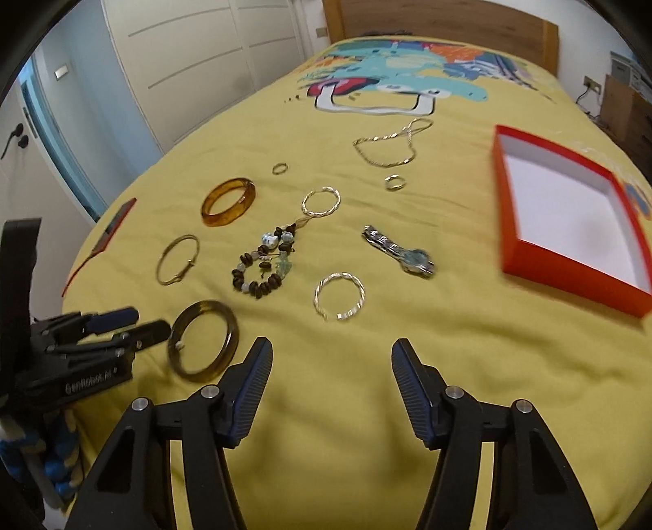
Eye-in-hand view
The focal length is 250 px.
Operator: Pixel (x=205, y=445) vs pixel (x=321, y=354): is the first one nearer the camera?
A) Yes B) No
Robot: A
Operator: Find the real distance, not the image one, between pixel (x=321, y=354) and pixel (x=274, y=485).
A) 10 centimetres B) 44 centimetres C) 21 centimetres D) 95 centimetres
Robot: A
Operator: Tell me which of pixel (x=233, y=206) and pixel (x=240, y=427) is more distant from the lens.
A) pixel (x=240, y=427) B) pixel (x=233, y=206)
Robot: B
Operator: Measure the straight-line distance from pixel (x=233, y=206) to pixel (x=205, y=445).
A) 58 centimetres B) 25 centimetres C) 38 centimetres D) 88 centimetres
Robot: B
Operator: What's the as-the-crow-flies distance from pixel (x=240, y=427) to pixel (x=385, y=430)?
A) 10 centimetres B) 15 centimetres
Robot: A
